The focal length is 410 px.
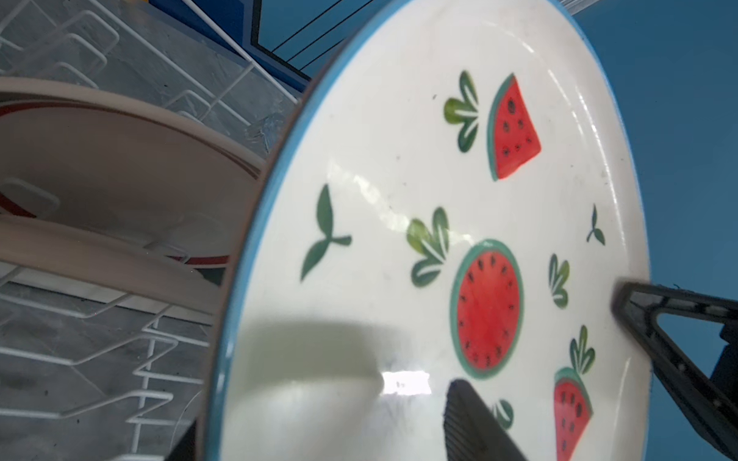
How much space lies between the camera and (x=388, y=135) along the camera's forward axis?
96 millimetres

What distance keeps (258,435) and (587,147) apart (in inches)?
6.47

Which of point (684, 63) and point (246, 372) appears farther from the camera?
point (684, 63)

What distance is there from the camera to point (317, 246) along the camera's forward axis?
0.273 ft

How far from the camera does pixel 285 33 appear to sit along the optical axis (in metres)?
0.564

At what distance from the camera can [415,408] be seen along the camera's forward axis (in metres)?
0.115

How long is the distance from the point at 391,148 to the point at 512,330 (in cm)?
8.5

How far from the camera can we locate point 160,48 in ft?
1.345

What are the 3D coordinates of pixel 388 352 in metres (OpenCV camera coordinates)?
(0.004, 0.027, 0.106)

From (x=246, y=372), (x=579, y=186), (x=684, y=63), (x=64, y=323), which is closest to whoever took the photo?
(x=246, y=372)

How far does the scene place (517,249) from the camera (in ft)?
0.490

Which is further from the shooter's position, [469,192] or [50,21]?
[50,21]

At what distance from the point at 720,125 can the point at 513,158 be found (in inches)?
25.11

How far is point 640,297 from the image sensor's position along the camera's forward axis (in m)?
0.197

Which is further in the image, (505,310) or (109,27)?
(109,27)

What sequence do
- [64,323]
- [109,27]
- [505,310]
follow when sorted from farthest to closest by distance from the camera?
1. [109,27]
2. [64,323]
3. [505,310]

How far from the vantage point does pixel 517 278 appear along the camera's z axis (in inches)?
5.92

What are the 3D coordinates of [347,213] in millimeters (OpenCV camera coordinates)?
(-5, -4, 90)

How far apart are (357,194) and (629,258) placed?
17.4 cm

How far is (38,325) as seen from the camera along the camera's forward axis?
25.1 centimetres

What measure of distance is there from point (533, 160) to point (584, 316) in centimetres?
7.5

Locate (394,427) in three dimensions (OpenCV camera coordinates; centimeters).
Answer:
(0.6, 4.4, 10.9)

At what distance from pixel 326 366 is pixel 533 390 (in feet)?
0.342
